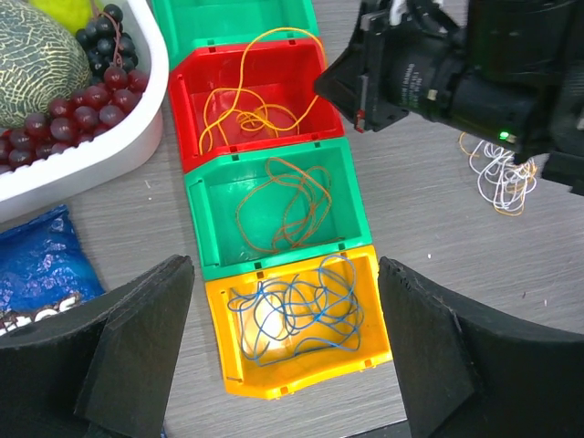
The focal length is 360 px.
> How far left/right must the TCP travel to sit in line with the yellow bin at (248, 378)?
43 mm to the left
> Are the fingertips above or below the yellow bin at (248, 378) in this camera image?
above
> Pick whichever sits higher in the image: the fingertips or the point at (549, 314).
the fingertips
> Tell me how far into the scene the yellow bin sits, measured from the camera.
372 mm
